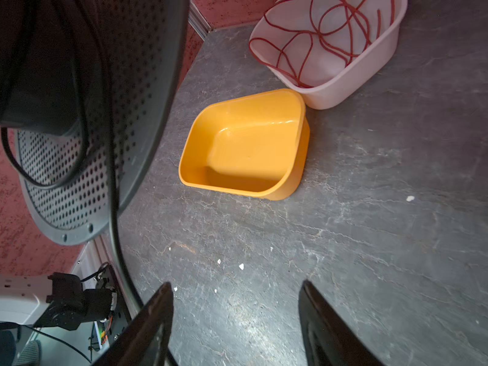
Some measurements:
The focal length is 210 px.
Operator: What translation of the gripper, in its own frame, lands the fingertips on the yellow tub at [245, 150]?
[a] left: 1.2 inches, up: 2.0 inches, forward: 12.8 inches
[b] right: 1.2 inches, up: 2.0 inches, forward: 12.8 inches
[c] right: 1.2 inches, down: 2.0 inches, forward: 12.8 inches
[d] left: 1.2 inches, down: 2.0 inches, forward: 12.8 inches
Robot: [c]
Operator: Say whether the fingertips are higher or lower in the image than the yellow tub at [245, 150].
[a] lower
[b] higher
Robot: [a]
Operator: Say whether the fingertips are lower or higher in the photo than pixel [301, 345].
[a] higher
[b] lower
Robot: [a]
